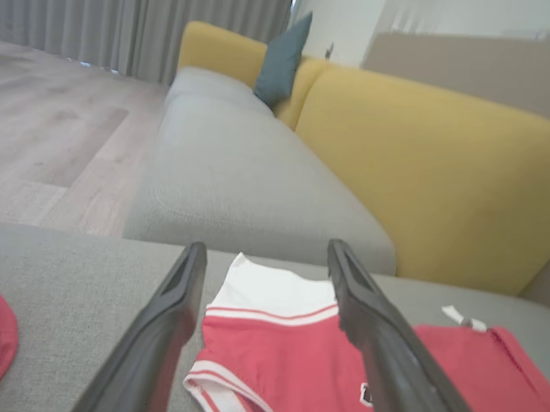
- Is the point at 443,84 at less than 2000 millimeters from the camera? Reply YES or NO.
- YES
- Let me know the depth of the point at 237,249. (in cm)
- 55.2 centimeters
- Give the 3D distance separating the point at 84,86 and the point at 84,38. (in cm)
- 106.4 centimeters
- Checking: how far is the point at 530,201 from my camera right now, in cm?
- 60.0 centimeters
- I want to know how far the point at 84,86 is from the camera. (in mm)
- 2308 millimeters
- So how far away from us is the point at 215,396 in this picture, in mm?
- 211 millimeters
